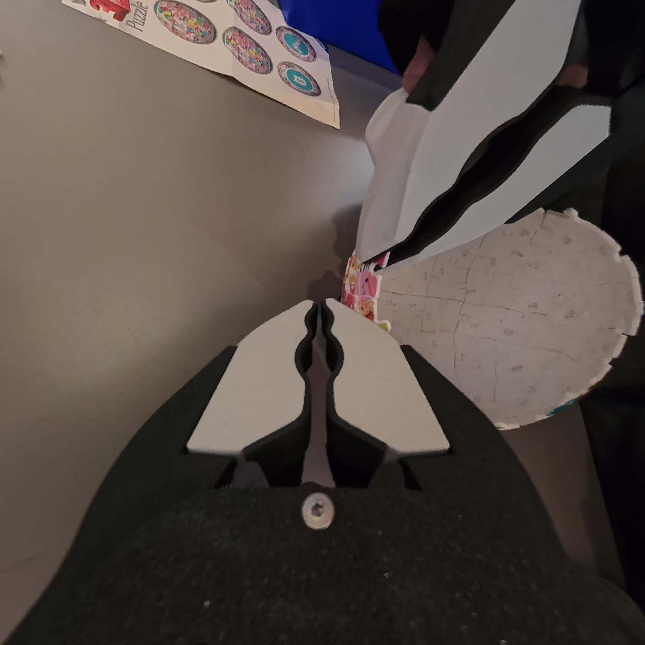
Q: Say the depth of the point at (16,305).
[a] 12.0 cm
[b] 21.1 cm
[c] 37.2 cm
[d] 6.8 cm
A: a
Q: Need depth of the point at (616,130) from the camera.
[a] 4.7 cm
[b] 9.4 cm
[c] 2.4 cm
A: b
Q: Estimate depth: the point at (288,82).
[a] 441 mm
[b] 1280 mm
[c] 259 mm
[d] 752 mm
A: c
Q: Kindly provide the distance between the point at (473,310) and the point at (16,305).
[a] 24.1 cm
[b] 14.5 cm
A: a
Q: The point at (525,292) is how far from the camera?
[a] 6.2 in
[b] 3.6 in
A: a
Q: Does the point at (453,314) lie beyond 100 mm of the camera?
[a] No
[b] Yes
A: b
